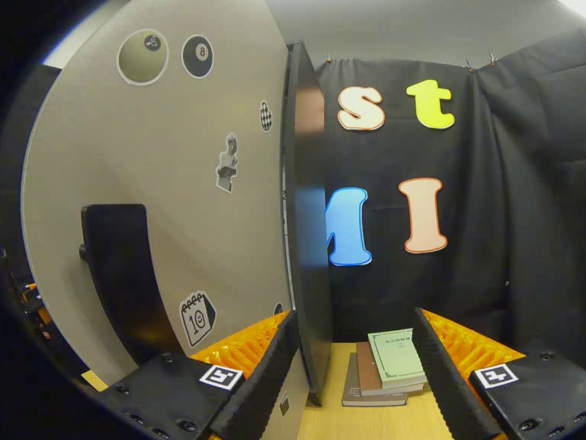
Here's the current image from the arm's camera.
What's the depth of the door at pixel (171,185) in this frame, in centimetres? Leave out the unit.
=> 15.6
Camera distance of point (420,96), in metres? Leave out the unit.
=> 0.735
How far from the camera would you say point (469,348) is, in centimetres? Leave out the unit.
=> 7.3
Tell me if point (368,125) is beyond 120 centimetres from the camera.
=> no
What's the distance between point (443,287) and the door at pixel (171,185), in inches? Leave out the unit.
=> 35.1
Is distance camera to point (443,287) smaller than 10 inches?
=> no
